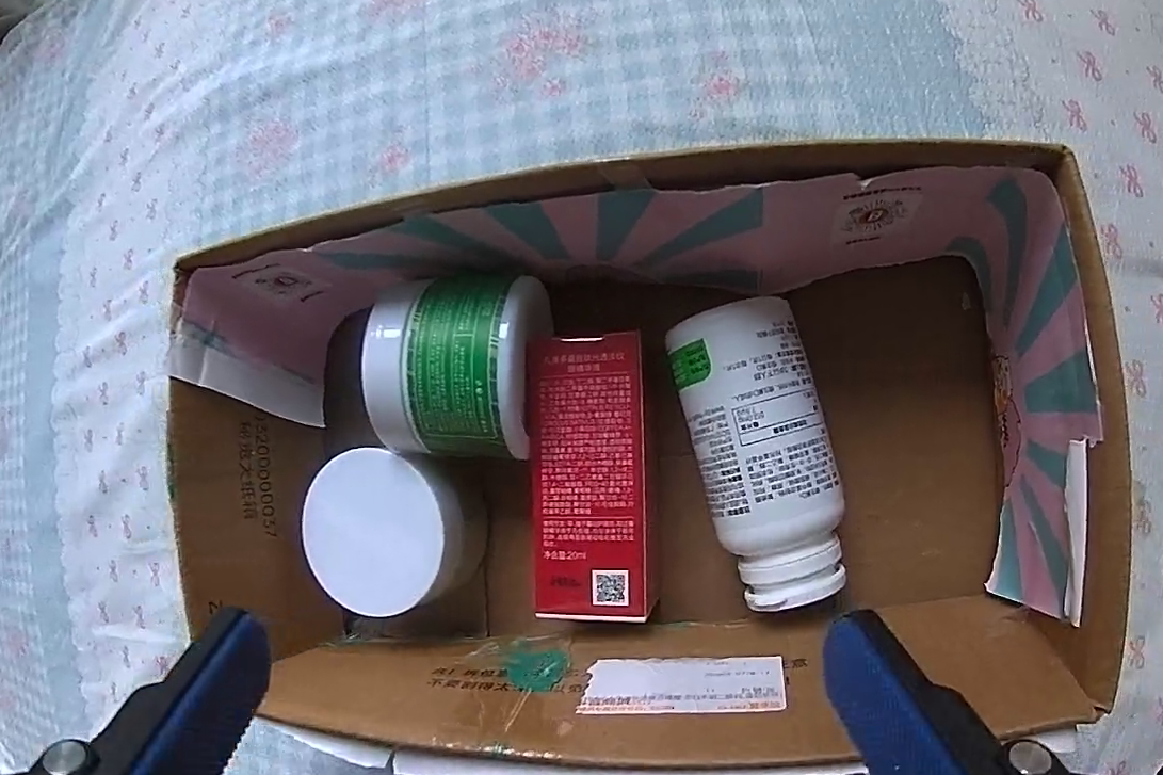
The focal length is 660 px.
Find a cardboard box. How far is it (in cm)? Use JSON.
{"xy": [900, 354], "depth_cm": 22.9}
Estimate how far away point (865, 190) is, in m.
0.17
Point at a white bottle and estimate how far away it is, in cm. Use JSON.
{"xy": [740, 364], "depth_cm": 20.9}
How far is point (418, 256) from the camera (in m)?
0.23
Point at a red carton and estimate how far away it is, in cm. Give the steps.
Position in the image: (585, 383)
Opposite edges: (585, 338), (596, 621)
Size in the image = sqrt((596 - 585)^2 + (621 - 338)^2) = 283 px
Actual size ≈ 10.2 cm
Depth = focal length * actual size / size in the image = 660 * 10.2 / 283 = 23.8 cm
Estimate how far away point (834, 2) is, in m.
0.24
